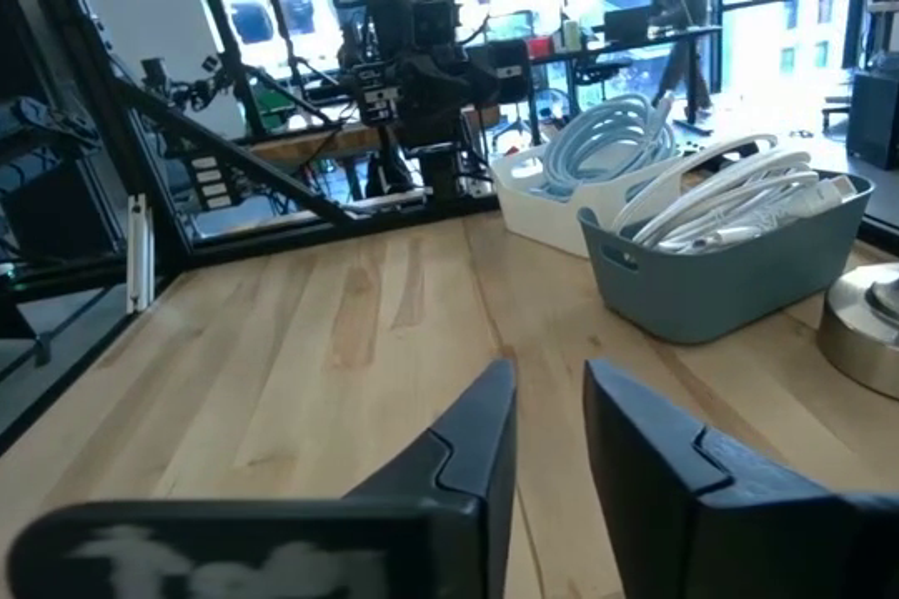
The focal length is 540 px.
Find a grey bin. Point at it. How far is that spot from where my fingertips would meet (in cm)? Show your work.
Where the fingertips would meet: pixel (563, 390), depth ~ 10.9 cm
Grey bin: pixel (688, 297), depth ~ 35.9 cm
Ahead = object depth - fingertip depth = 35.9 - 10.9 = 25.0 cm
Right of the fingertips ~ 10.7 cm
Down from the fingertips ~ -1.9 cm
Straight-line distance = sqrt(ahead**2 + right**2 + down**2) = sqrt(25.0**2 + 10.7**2 + (-1.9)**2) = 27.3 cm
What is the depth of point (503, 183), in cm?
61.5
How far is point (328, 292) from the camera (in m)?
0.577
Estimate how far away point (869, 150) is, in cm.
323.3
